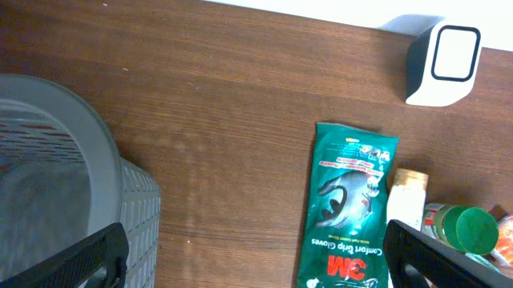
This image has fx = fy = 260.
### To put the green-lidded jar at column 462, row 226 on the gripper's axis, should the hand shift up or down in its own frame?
down

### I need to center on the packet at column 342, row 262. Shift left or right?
right

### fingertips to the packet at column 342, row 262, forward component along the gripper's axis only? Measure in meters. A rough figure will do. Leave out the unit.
0.21

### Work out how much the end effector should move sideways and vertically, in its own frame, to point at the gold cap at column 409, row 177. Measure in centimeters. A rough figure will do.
25 right; 16 down

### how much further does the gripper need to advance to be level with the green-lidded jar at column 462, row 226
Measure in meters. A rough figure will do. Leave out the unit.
0.21

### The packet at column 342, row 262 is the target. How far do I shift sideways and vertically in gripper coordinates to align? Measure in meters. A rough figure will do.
0.13 right; 0.27 down

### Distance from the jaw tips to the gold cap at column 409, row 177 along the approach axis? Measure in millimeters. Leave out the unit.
281

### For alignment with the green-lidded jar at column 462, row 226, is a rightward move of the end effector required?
yes

